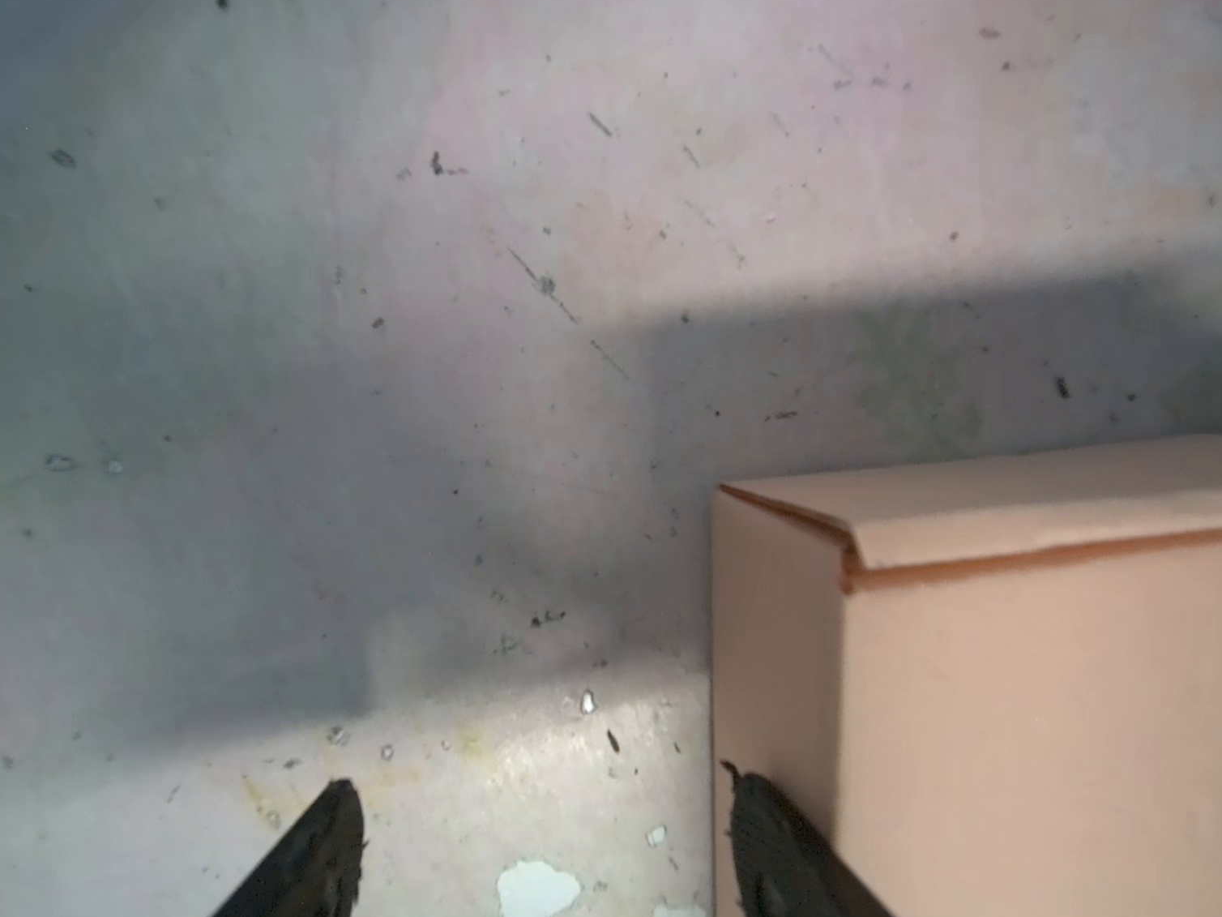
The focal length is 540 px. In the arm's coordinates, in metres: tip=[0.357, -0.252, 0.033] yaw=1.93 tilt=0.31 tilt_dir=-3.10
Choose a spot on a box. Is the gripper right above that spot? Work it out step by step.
Box: pixel (1036, 649)
Spot straight below the gripper: (538, 715)
Gap right in the image ≈ 0.069 m
Gap up in the image ≈ 0.030 m
Image right, in the arm's axes = (cos(yaw), sin(yaw)) = (cos(1.93), sin(1.93)) = (-0.352, 0.936)
Image up, in the arm's axes = (-sin(yaw), cos(yaw)) = (-0.936, -0.352)
Move = gap right × image right + gap up × image up = 0.069 × (-0.352, 0.936) + 0.030 × (-0.936, -0.352) = (-0.052, 0.054) m
Target = tip + move = (0.357, -0.252) + (-0.052, 0.054) = (0.305, -0.198) m
Length of the move = √((-0.052)² + 0.054²) = 0.075 m
Lined up (within 0.02 m)? 0.075 ≥ 0.02, so no
